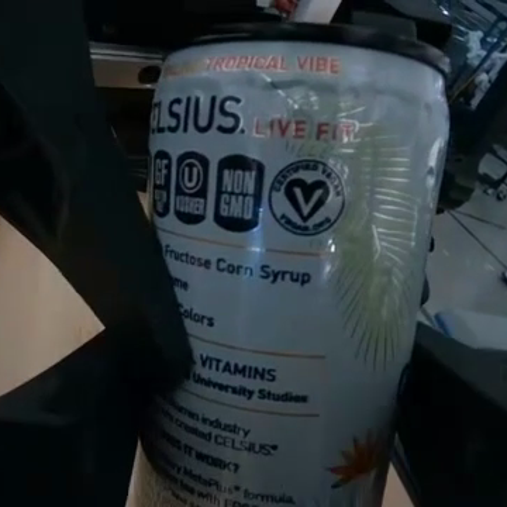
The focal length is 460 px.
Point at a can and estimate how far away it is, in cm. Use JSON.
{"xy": [300, 110], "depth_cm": 6.6}
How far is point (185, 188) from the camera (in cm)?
7.4
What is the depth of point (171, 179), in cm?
7.6
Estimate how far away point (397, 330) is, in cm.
7.8
